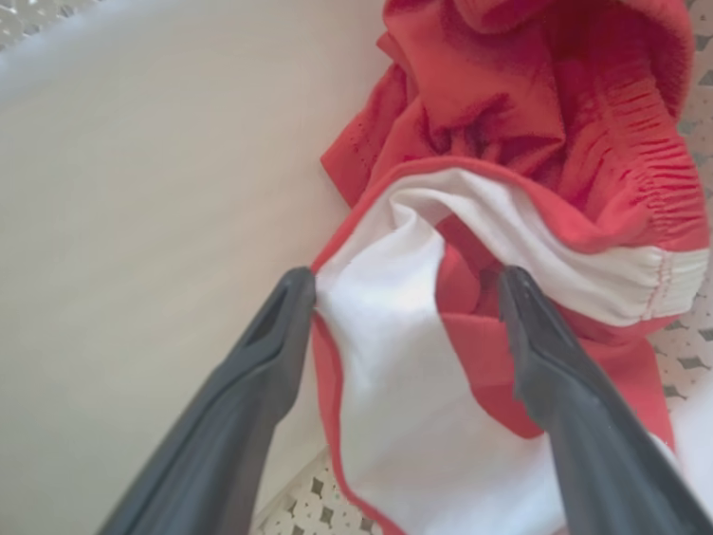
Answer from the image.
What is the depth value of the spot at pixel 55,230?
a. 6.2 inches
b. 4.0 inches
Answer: a
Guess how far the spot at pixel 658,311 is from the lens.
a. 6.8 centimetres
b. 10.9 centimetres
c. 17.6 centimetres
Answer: b
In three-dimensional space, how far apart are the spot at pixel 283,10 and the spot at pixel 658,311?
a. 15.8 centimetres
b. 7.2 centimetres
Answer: a
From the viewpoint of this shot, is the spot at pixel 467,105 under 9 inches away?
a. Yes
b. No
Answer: a
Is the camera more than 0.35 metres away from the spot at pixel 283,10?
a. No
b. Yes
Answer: a
